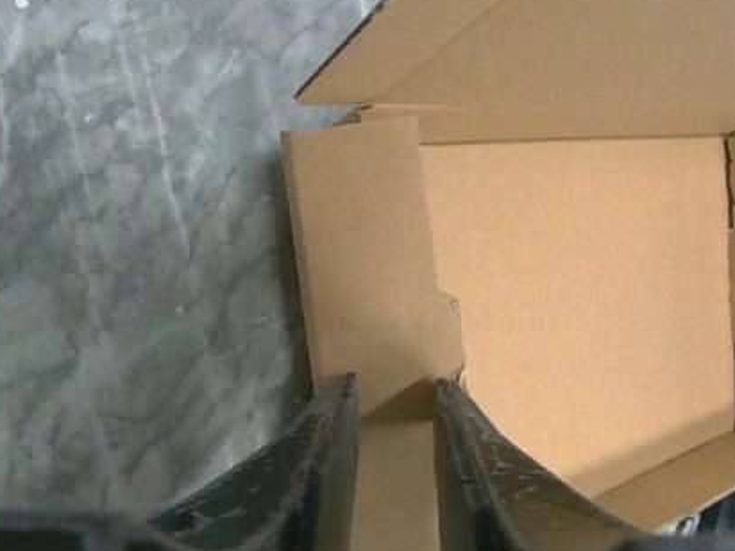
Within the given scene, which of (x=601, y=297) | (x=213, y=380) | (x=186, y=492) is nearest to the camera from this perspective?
(x=186, y=492)

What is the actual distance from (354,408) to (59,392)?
0.059 metres

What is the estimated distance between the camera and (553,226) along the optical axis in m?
0.227

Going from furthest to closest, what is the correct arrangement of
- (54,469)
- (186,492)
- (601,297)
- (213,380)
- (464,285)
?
(601,297) > (464,285) > (213,380) > (54,469) > (186,492)

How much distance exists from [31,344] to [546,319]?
0.501ft

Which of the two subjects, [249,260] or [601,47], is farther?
[249,260]

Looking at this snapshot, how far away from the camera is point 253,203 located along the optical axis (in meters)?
0.177

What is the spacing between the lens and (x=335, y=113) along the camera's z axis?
0.199m

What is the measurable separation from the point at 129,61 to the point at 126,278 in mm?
47

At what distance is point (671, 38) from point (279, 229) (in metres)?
0.102

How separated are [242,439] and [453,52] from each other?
0.331 ft

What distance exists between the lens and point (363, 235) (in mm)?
151

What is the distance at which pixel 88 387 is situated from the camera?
0.145 m

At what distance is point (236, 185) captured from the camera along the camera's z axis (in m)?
0.174

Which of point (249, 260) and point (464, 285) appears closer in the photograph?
point (249, 260)

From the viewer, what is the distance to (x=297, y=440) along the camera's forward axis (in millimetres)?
111

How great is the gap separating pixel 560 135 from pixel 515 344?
2.67 inches

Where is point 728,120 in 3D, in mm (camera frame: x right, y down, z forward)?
(133, -57, 253)

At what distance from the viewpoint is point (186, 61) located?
0.547ft

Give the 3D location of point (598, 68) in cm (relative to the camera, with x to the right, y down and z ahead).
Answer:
(5.3, -4.7, 16.0)

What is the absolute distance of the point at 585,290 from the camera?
0.781 ft

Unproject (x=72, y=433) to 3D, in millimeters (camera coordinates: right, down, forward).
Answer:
(-59, 32, 142)

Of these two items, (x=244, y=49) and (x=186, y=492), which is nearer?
(x=186, y=492)
